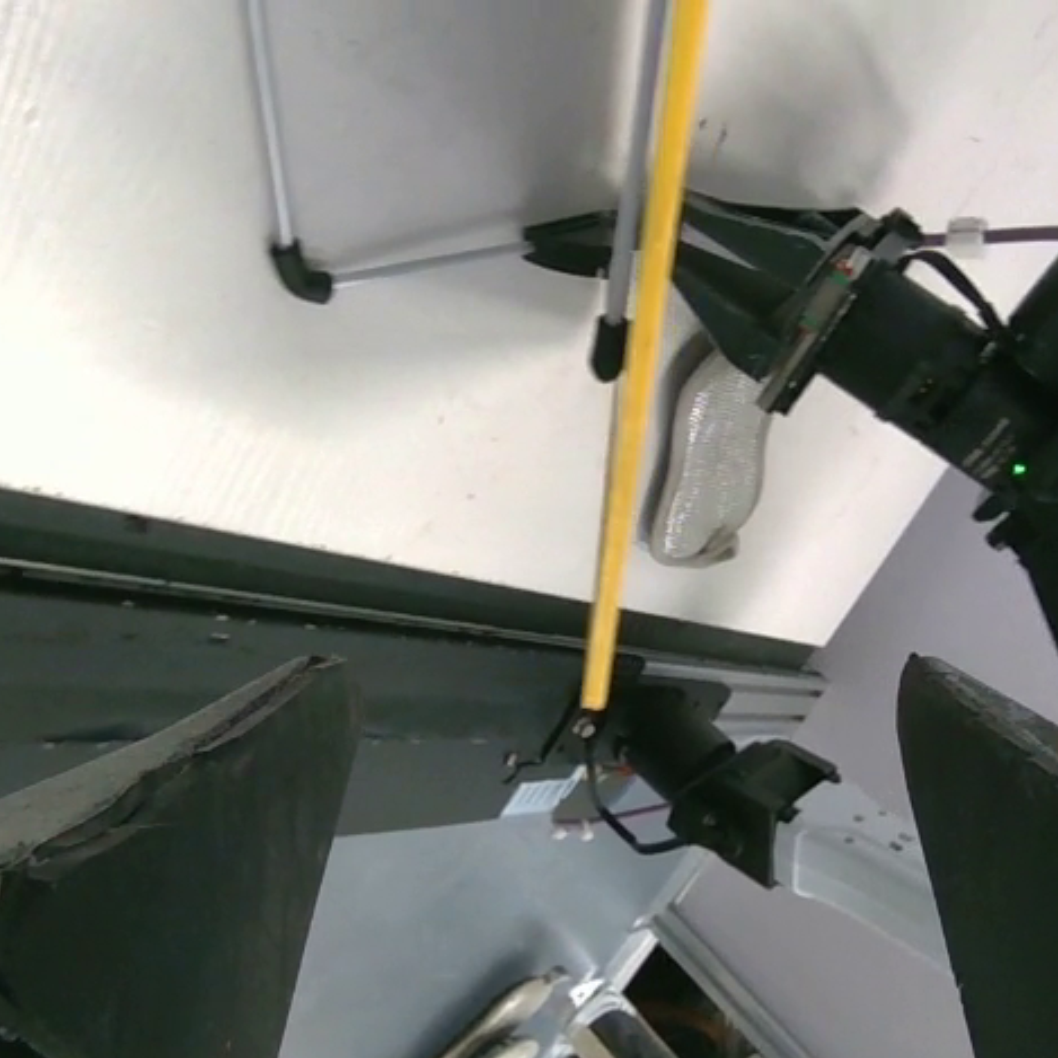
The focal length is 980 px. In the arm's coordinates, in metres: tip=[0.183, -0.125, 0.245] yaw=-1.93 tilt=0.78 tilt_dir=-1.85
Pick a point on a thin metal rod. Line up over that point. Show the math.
Thin metal rod: at (269, 111)
Spot straight below the gripper: (39, 186)
Gap right in the image: about 0.066 m
Gap up in the image: about 0.000 m
Image right, in the arm's axes = (cos(yaw), sin(yaw)) = (cos(-1.93), sin(-1.93)) = (-0.352, -0.936)
Image up, in the arm's axes = (-sin(yaw), cos(yaw)) = (0.936, -0.352)
Move = gap right * image right + gap up * image up = 0.066 * (-0.352, -0.936) + 0.000 * (0.936, -0.352) = (-0.023, -0.062) m
Goal = tip + move = (0.183, -0.125) + (-0.023, -0.062) = (0.160, -0.187) m
Length of the move = sqrt((-0.023)^2 + (-0.062)^2) = 0.066 m
Lined up already (within 0.02 m)? 0.066 >= 0.02, so no
